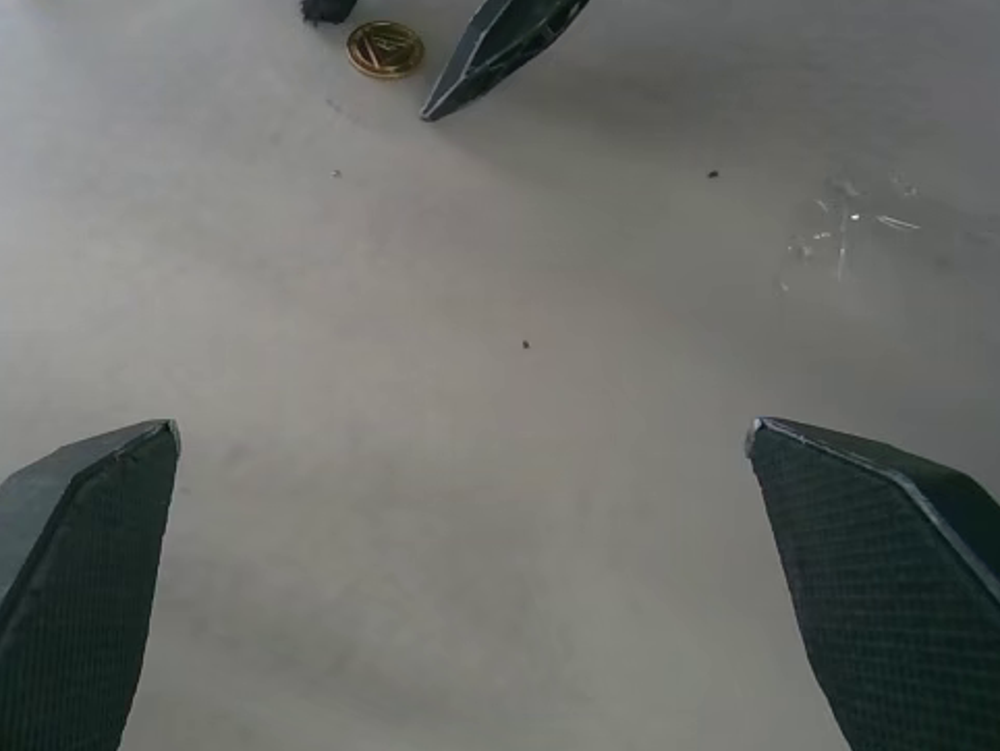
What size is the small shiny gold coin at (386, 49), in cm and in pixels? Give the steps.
Actual size ≈ 2.2 cm
Edge pixels: (347, 49), (424, 49)
Size in the image = 424 - 347 = 77 px
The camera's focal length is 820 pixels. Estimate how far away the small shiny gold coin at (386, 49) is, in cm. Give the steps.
Depth = focal length × actual size / size in the image = 820 × 2.2 / 77 = 23.4 cm
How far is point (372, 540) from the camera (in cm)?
16.5
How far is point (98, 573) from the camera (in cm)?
7.3
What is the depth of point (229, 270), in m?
0.192
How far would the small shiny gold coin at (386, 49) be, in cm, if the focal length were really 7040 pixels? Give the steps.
Depth = focal length × actual size / size in the image = 7040 × 2.2 / 77 = 201.1 cm
